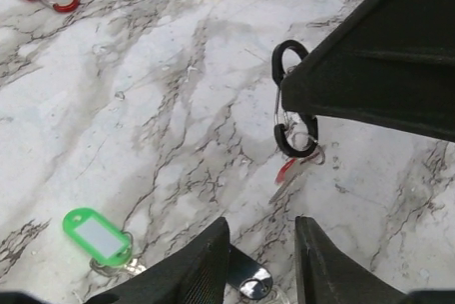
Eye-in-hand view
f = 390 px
Would cropping away the right half of this picture keep the green-tagged key at x=105, y=242 in view?
(1) yes (2) no
-> 1
Suppose the picture is rotated 270 degrees clockwise. Is the green-tagged key at x=105, y=242 then in the bottom or top half?
(1) top (2) bottom
-> 2
